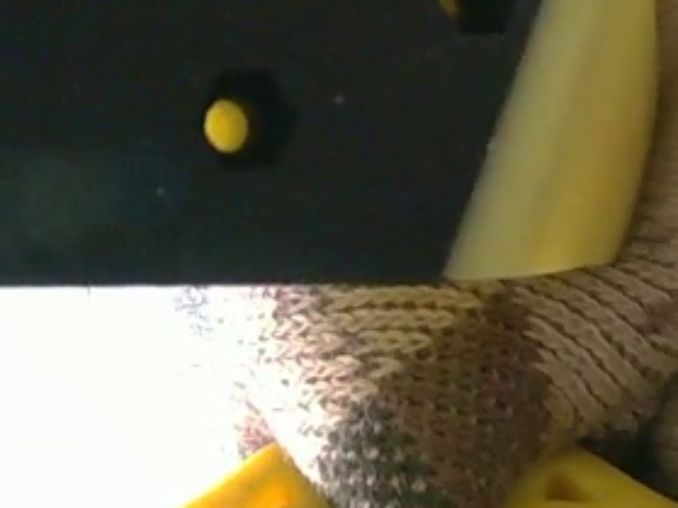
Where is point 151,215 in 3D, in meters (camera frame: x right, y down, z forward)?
(-0.010, -0.002, 0.050)

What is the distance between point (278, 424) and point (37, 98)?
45mm

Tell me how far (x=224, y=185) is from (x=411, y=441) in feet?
0.106

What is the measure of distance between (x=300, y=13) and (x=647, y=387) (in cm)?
4.9

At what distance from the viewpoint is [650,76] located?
0.073 m

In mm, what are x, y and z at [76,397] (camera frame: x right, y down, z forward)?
(-47, 25, 177)

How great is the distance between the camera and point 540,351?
0.078 meters

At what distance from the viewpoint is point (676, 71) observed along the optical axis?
0.075 meters

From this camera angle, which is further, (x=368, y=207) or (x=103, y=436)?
(x=103, y=436)

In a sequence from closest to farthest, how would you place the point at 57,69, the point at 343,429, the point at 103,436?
the point at 57,69 < the point at 343,429 < the point at 103,436

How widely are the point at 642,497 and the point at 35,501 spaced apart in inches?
5.16

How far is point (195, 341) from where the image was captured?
0.157 metres

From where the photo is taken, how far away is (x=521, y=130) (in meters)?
0.061

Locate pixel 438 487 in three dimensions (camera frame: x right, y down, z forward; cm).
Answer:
(0.8, 1.8, 7.4)

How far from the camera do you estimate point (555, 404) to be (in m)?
0.080

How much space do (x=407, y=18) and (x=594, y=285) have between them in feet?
0.110

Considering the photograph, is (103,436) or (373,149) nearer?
(373,149)

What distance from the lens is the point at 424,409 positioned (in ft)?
0.249

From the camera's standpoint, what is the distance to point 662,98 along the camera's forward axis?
7.6 cm

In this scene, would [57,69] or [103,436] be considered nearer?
[57,69]

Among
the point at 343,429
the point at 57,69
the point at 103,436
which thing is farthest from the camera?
the point at 103,436

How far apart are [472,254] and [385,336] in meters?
0.020

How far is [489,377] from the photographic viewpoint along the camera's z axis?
77 mm
